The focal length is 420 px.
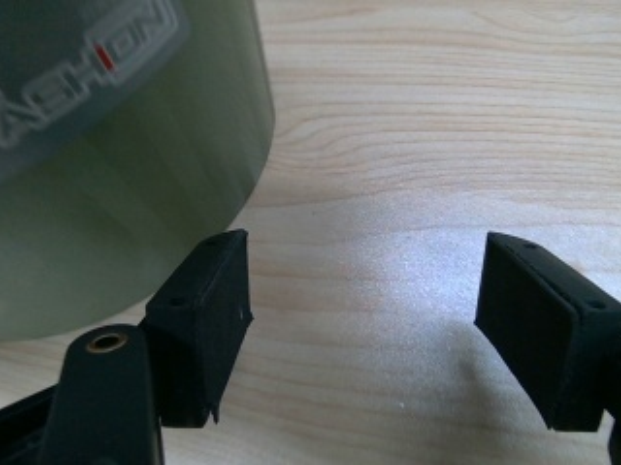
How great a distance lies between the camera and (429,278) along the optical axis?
13.1 centimetres

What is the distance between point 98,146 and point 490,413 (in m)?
0.12

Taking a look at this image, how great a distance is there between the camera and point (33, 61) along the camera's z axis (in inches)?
2.84

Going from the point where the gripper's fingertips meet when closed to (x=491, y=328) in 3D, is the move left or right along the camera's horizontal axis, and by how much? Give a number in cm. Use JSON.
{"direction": "right", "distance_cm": 2.6}

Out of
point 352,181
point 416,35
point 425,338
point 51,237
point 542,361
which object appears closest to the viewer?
point 542,361

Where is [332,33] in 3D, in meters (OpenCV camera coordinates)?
(0.010, -0.090, 0.189)

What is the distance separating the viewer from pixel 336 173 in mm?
155

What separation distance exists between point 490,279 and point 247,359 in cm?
7.5

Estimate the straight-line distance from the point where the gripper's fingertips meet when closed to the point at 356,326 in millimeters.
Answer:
28

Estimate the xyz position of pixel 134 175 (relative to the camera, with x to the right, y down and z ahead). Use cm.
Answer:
(-4.2, -1.4, 10.4)

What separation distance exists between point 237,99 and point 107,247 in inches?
2.19

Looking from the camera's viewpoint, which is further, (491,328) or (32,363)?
(32,363)

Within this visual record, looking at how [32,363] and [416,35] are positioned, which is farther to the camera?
[416,35]

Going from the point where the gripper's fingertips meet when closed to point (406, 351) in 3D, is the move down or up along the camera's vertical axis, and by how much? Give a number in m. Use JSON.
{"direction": "down", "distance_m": 0.029}

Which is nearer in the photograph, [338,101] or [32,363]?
[32,363]

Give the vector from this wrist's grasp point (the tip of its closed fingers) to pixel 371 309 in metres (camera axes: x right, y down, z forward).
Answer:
(0.005, 0.017, 0.018)

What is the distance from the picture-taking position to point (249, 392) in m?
0.12

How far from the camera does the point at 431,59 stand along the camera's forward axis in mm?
173

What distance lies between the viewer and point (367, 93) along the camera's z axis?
0.557 ft

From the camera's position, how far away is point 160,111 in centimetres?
9.9

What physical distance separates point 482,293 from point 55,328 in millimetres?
130

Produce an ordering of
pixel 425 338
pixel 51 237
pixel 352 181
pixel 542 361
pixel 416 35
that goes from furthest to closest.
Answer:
1. pixel 416 35
2. pixel 352 181
3. pixel 425 338
4. pixel 51 237
5. pixel 542 361

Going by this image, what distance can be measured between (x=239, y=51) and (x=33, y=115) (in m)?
0.06

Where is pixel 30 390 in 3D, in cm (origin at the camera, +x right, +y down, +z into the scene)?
(-8.8, 5.0, 13.6)

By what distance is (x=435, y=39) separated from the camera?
0.585 feet

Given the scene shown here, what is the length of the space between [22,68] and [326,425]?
10.6 cm

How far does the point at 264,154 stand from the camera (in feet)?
0.52
